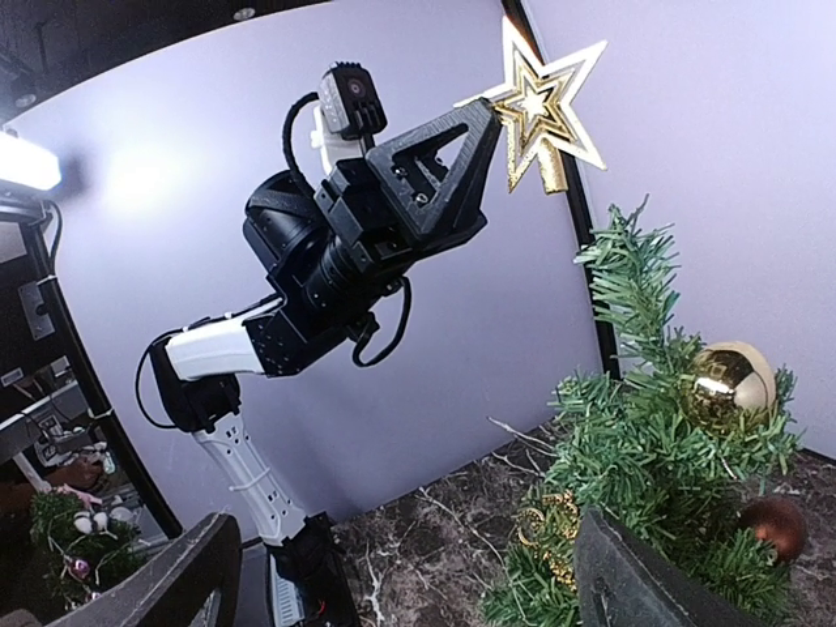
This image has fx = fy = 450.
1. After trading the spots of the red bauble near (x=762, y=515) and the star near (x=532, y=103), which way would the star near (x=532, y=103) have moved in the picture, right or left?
right
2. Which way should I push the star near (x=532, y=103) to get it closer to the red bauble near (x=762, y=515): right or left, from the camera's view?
right
